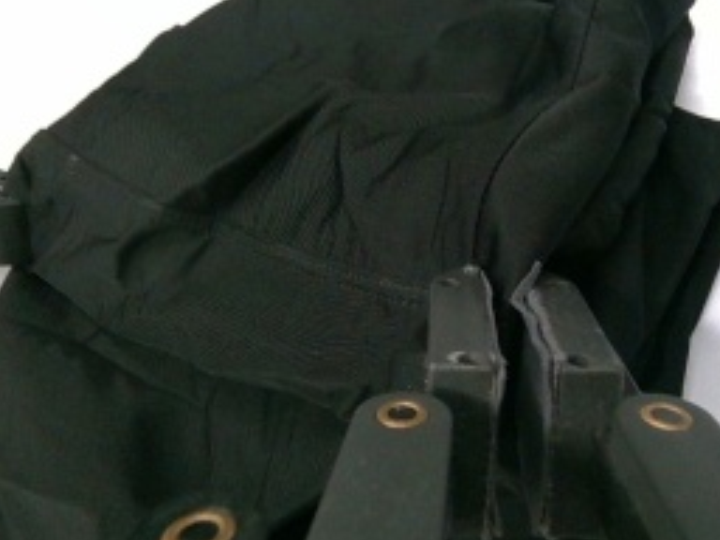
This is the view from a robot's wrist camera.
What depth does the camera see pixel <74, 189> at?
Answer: 19.8 cm
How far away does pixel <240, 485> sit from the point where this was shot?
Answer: 16.6 cm
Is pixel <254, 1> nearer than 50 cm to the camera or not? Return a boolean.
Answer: true
